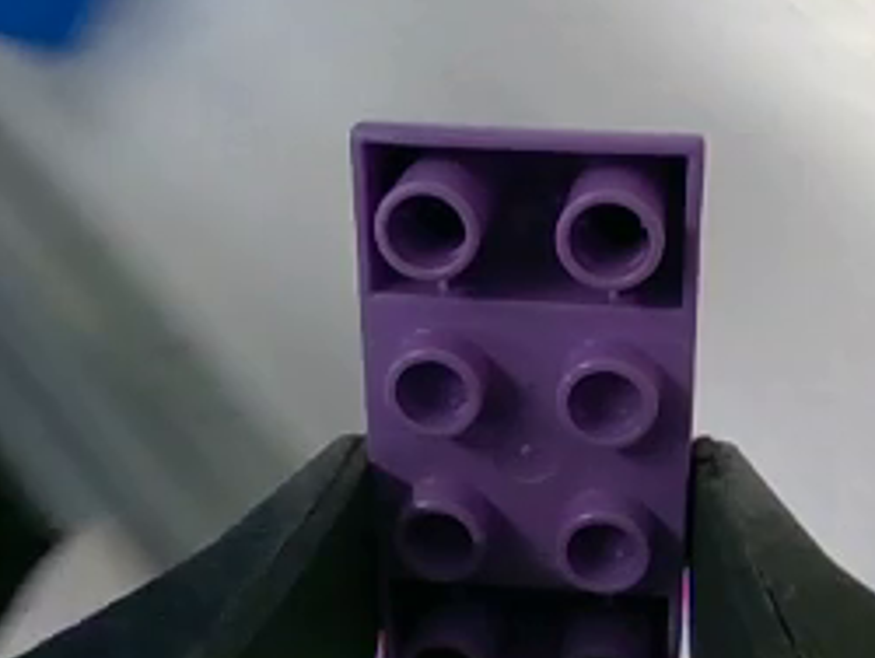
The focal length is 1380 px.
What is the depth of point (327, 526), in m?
0.114
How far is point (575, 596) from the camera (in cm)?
14.2
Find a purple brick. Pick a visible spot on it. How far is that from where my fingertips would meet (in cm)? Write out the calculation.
Where the fingertips would meet: at (533, 472), depth ≈ 14.9 cm
Purple brick: at (530, 253), depth ≈ 13.1 cm
Ahead = object depth − fingertip depth = 13.1 − 14.9 = -1.8 cm
Right of the fingertips ≈ 0.0 cm
Down from the fingertips ≈ -2.3 cm
Distance = √(ahead² + right² + down²) = √((-1.8)² + 0.0² + (-2.3)²) = 2.9 cm
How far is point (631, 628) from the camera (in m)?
0.139
